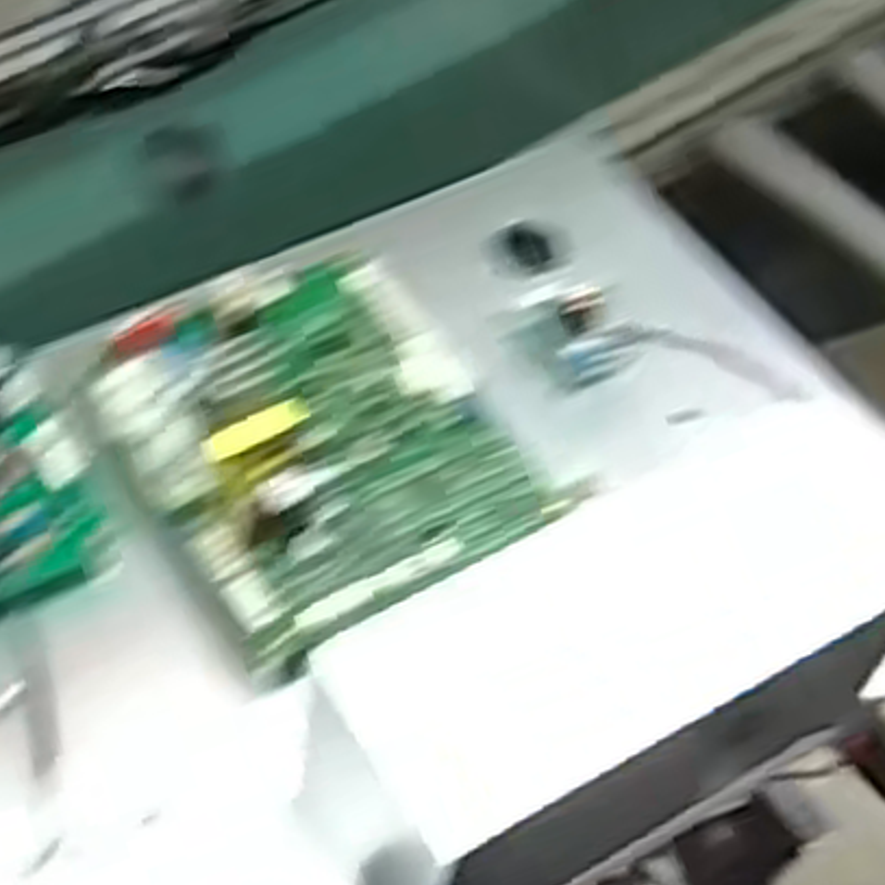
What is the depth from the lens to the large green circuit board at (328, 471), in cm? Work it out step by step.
Edges: (212, 283), (422, 593)
Physical span across the line of sight ≈ 13.9 cm
Span in pixels = √((422 - 212)² + (593 - 283)²) = 374 px
Focal length ≈ 1570 px
Depth = focal length × physical span / span in pixels = 1570 × 13.9 / 374 = 58.4 cm
